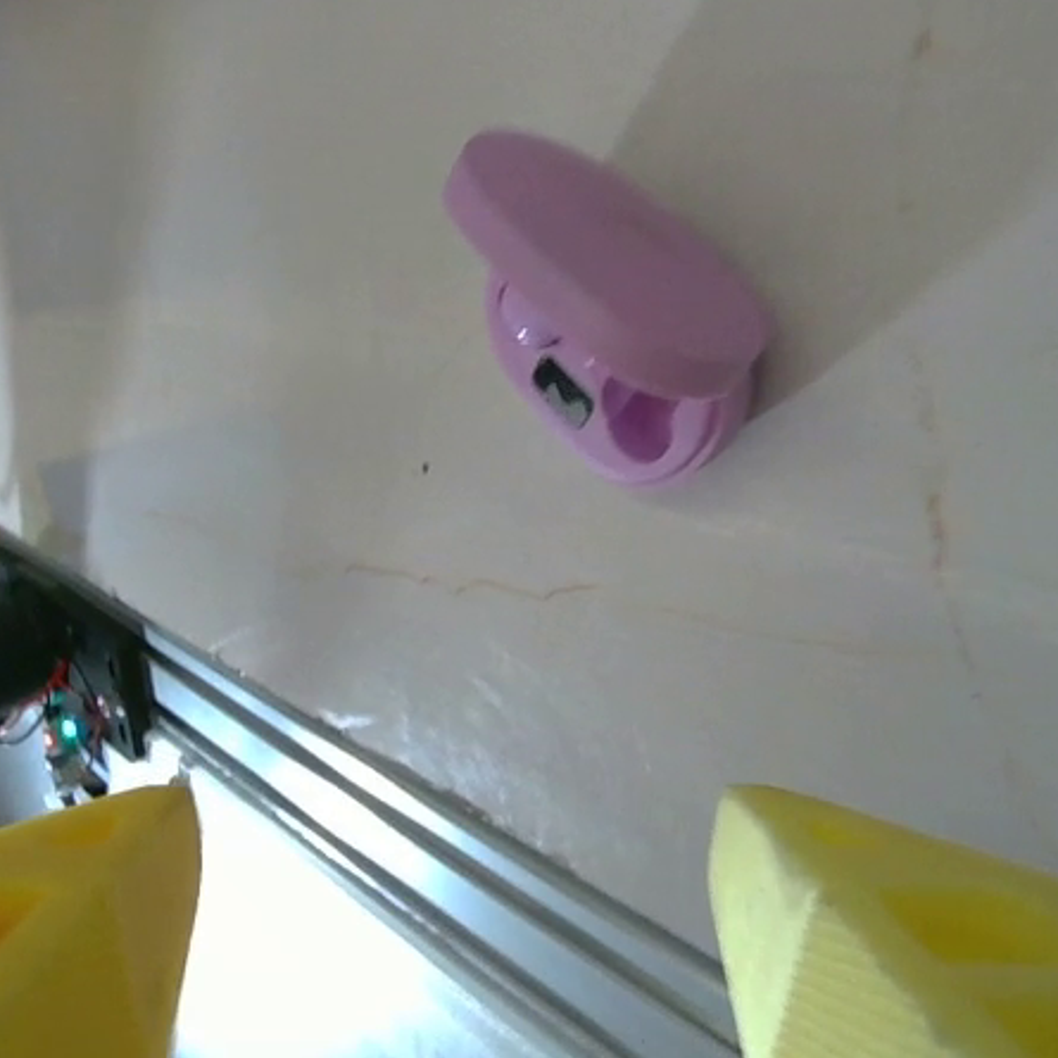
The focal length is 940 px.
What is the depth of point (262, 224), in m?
0.27
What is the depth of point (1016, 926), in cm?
6.9
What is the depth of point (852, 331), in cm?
15.8
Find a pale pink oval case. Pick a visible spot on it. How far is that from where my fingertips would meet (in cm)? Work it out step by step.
Where the fingertips would meet: pixel (460, 831), depth ≈ 9.4 cm
Pale pink oval case: pixel (628, 331), depth ≈ 13.2 cm
Forward = object depth - fingertip depth = 13.2 - 9.4 = 3.8 cm
Right of the fingertips ≈ 2.4 cm
Down from the fingertips ≈ -5.7 cm
Straight-line distance = √(forward² + right² + down²) = √(3.8² + 2.4² + (-5.7)²) = 7.3 cm
